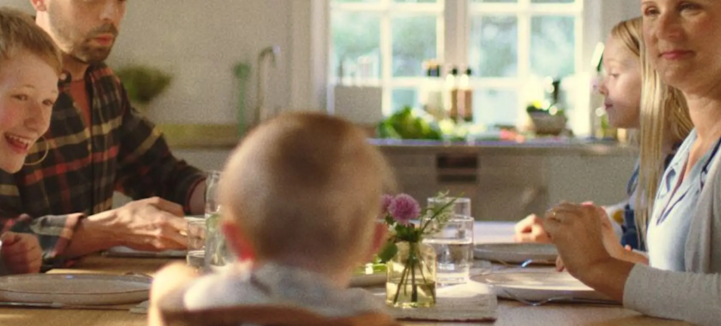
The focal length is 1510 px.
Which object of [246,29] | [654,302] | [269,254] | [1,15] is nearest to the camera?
[269,254]

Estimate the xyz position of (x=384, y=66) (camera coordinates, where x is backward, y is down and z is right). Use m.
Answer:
(-6.01, -0.38, 0.09)

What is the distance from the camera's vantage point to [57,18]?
2.98 m

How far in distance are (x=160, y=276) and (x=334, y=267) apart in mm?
255

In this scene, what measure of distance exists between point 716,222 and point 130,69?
3929 mm

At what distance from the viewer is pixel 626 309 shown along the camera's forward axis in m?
2.02

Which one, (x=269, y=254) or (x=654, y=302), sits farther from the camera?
(x=654, y=302)

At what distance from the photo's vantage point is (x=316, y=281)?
1.38 m

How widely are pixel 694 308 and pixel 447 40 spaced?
13.6 ft

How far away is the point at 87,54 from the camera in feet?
9.90

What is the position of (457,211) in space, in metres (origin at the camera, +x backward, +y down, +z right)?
(-2.20, 0.07, 0.14)

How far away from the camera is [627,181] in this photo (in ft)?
15.9

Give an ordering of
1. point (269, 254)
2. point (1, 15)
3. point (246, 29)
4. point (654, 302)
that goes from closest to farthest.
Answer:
point (269, 254) < point (654, 302) < point (1, 15) < point (246, 29)

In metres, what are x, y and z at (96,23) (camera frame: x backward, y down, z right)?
(-2.97, -0.28, -0.52)

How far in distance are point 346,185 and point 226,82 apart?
4451 mm

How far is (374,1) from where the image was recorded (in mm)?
5989

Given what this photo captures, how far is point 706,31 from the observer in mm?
2155

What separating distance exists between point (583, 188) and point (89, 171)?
251 cm

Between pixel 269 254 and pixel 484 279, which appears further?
pixel 484 279

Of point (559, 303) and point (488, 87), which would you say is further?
point (488, 87)

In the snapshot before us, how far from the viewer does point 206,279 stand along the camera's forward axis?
145 cm

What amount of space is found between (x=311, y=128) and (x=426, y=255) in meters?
0.68

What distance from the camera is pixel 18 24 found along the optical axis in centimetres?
226
